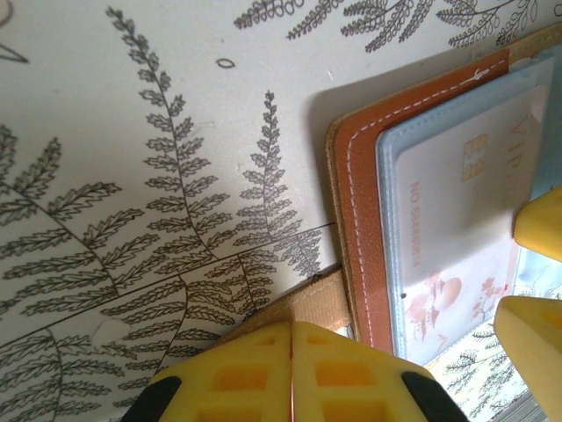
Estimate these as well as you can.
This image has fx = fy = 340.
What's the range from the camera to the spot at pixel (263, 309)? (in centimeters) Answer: 8.7
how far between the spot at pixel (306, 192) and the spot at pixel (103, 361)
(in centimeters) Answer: 5.7
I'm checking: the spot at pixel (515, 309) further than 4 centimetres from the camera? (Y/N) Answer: Y
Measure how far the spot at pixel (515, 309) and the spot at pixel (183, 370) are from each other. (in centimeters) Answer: 7.8
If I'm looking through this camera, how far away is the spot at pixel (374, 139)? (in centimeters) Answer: 7.4
